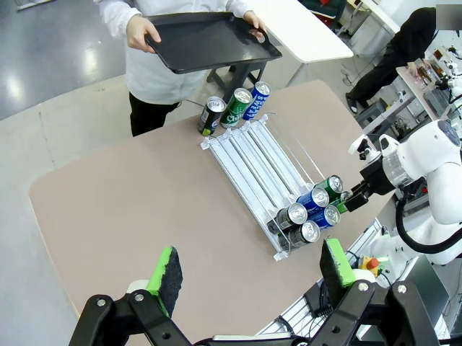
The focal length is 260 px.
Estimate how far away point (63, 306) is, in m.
1.068
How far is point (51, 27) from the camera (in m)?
1.759
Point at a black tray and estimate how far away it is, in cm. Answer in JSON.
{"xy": [203, 40], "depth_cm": 62.5}
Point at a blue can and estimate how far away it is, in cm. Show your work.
Pixel: (315, 201)
Edge pixels: (309, 192), (320, 210)
Span in pixels = sqrt((320 - 309)^2 + (210 - 192)^2) = 21 px
Physical span: about 5.2 cm
Depth = focal length * physical span / span in pixels = 260 * 5.2 / 21 = 64.4 cm
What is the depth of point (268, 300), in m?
0.605
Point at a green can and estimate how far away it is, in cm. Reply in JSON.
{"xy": [333, 184], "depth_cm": 64.3}
